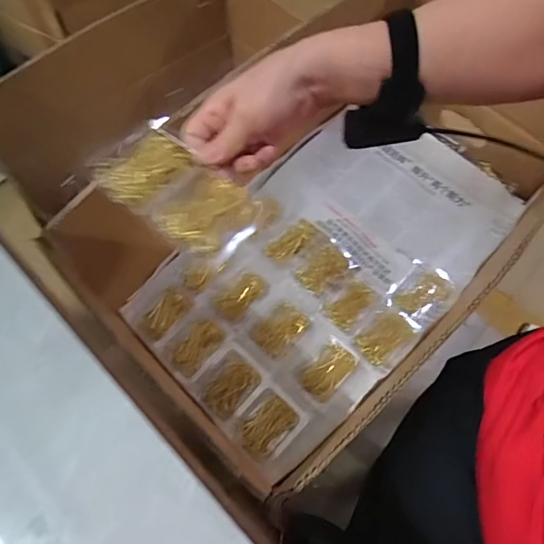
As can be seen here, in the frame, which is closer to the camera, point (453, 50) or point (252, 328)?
point (453, 50)

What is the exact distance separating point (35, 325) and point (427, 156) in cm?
63.5

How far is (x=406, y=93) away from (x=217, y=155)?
161 mm

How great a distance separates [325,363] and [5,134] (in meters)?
0.74

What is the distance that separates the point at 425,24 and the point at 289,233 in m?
0.37

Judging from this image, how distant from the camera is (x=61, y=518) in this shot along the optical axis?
0.26 m

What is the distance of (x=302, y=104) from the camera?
370 mm

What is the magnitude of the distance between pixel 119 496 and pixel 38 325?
0.13 metres

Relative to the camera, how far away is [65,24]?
3.496ft

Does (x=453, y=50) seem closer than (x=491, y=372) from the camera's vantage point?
Yes

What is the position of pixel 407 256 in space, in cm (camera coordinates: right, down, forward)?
(20.3, -2.3, 67.8)

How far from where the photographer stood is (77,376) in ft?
0.97

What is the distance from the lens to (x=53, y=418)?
0.29 metres

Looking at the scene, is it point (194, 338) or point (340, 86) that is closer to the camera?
point (340, 86)

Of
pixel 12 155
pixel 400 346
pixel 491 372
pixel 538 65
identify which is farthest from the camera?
pixel 12 155

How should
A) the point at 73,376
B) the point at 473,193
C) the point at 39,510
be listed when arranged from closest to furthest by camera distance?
the point at 39,510 → the point at 73,376 → the point at 473,193

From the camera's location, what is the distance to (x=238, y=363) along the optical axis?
1.949ft

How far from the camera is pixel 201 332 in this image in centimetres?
61.7

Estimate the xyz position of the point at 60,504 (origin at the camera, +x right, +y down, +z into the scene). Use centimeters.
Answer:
(-12.3, 13.5, 26.3)

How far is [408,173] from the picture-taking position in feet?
2.39

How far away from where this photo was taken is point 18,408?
29.1 cm

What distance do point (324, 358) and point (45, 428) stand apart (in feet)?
1.24

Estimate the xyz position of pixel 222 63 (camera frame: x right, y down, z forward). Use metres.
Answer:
(-0.126, -0.528, 1.147)
